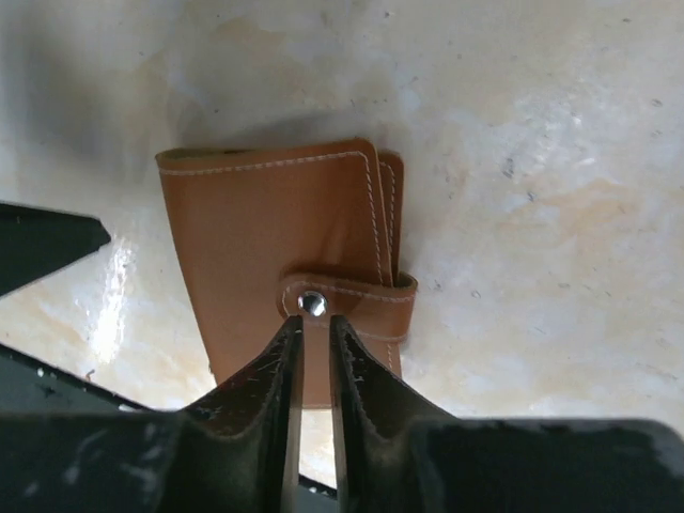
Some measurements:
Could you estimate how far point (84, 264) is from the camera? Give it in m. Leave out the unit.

0.185

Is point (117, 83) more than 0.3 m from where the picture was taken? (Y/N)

N

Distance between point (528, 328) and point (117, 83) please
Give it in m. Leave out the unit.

0.163

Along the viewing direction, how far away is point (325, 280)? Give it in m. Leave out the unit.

0.149

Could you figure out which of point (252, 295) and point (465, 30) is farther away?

point (252, 295)

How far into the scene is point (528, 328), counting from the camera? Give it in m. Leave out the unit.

0.168

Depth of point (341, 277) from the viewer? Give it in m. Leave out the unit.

0.150

